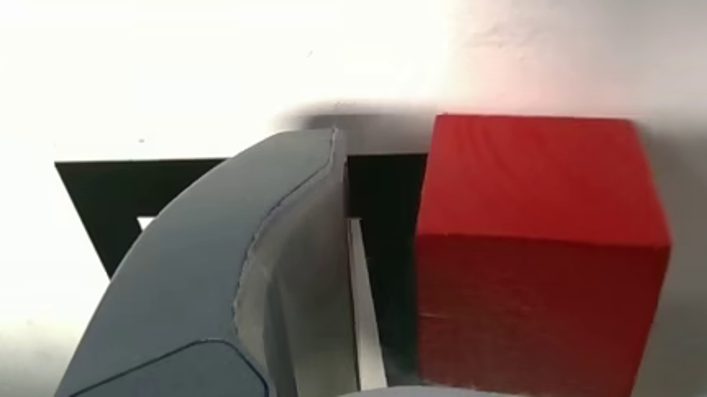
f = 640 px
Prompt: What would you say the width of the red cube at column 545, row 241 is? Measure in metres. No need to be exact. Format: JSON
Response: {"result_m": 0.04}

